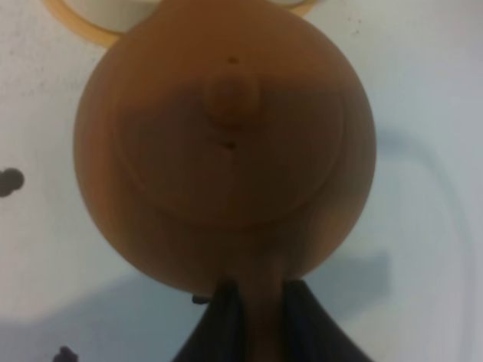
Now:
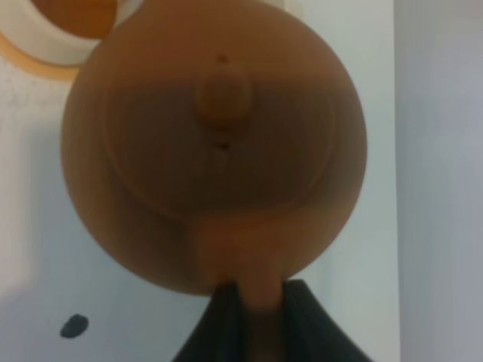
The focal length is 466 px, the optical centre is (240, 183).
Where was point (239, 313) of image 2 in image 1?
on the gripper
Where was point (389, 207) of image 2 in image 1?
out of view
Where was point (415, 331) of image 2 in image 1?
out of view
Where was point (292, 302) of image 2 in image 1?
on the gripper
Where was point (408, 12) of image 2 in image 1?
out of view
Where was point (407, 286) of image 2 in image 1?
out of view
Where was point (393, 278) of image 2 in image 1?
out of view
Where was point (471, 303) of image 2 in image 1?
out of view
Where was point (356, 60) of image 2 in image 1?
out of view
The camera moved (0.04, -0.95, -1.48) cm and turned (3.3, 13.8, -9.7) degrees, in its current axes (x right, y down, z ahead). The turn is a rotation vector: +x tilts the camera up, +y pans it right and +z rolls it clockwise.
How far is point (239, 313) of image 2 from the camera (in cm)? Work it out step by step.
Match in image 1: it moves with the camera, so can't triangulate
Depth ~ 10.0 cm
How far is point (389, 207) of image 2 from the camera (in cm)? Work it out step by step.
Match in image 1: out of view, so can't triangulate
Depth ~ 35.5 cm
